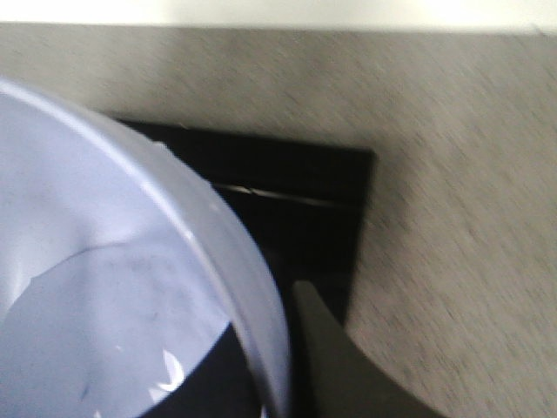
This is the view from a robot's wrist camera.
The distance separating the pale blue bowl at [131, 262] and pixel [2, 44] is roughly 0.520 metres.
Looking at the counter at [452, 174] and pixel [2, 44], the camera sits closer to the counter at [452, 174].
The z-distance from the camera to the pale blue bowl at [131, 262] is 0.151 metres.
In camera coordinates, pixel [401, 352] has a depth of 0.300 metres.
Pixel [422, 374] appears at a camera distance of 0.293 metres.
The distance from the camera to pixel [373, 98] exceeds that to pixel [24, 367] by 0.201 metres.
